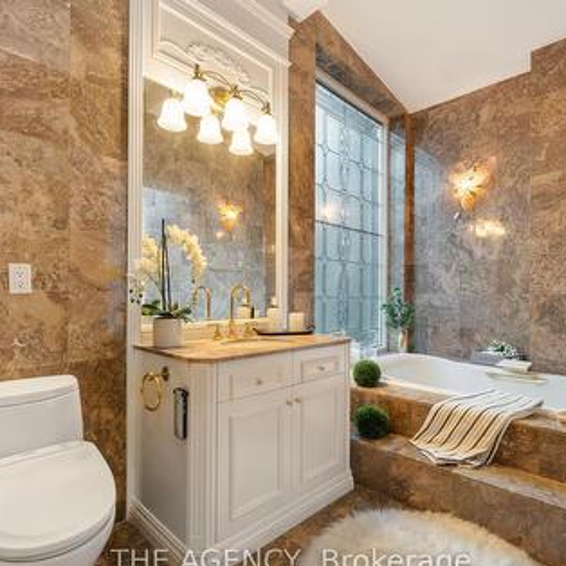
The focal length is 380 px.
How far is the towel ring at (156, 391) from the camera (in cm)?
164.6
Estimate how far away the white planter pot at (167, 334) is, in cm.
168.0
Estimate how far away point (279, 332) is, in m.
2.205
